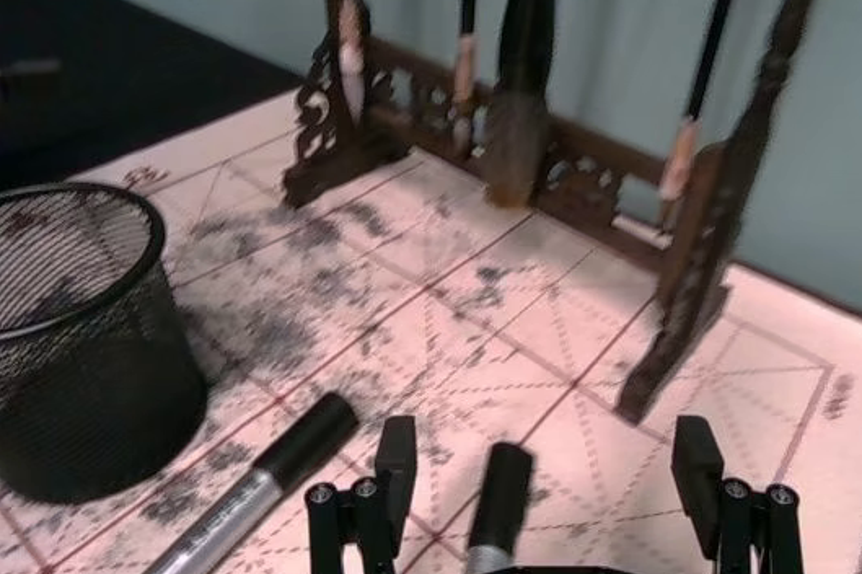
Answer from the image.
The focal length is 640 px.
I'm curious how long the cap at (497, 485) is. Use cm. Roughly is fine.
I make the cap at (497, 485) about 4 cm.

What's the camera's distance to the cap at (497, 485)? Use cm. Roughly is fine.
Close to 26 cm.

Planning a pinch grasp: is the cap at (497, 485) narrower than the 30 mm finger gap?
yep

